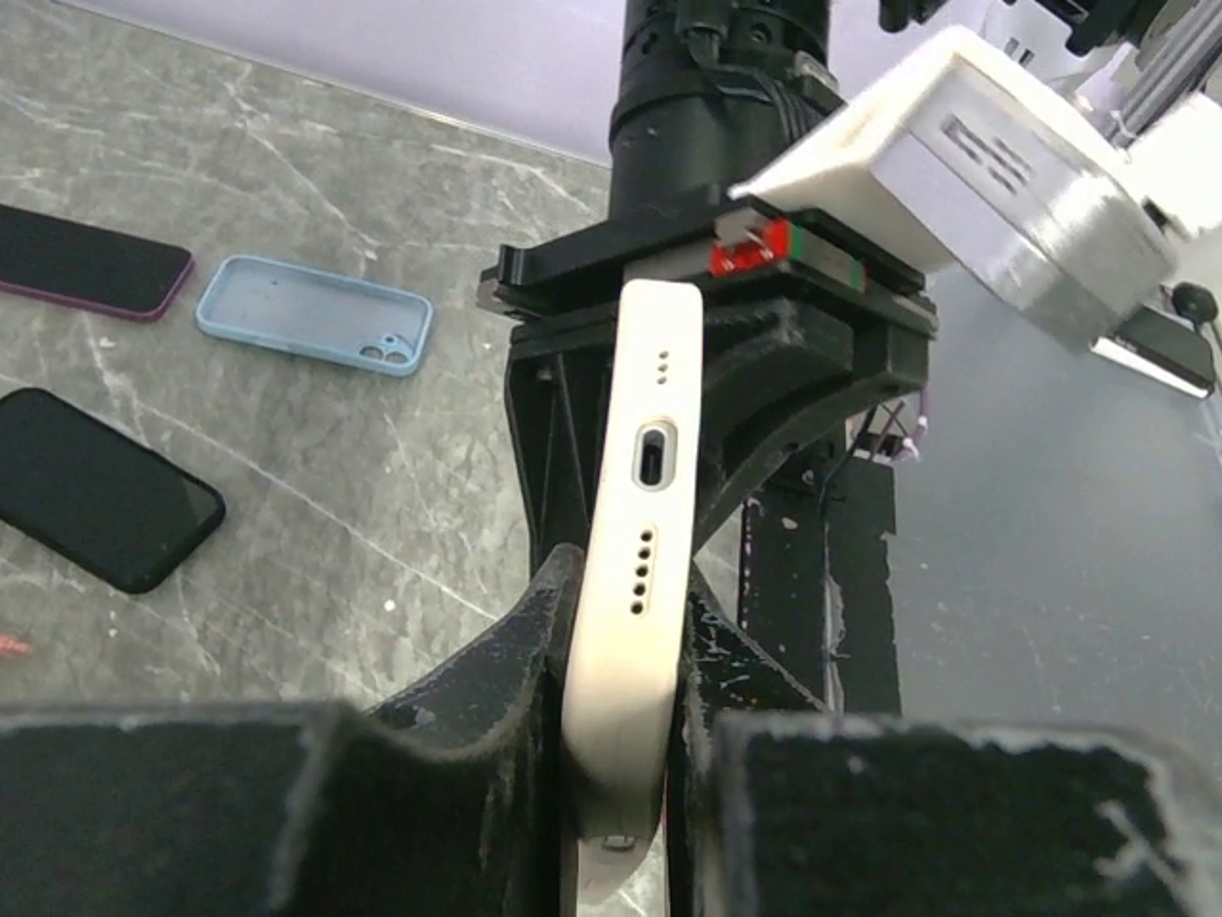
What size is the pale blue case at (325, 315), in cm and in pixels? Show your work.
Physical span ~ 15.6 cm
Edge pixels: (207, 290), (427, 338)
Apparent span = sqrt((427 - 207)**2 + (338 - 290)**2) = 225 px
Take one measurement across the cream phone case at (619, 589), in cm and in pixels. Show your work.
Physical span ~ 1.1 cm
Edge pixels: (583, 585), (684, 597)
Apparent span = sqrt((684 - 583)**2 + (597 - 585)**2) = 102 px
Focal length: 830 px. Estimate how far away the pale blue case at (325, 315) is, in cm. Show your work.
Depth = focal length * physical span / apparent span = 830 * 15.6 / 225 = 57.5 cm
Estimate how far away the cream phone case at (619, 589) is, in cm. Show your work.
Depth = focal length * physical span / apparent span = 830 * 1.1 / 102 = 9.0 cm
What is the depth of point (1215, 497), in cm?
78.9
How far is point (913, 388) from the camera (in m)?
0.198
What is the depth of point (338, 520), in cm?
52.3
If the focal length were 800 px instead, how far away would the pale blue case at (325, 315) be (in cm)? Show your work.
Depth = focal length * physical span / apparent span = 800 * 15.6 / 225 = 55.5 cm
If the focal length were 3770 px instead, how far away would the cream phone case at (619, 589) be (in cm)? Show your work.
Depth = focal length * physical span / apparent span = 3770 * 1.1 / 102 = 40.7 cm
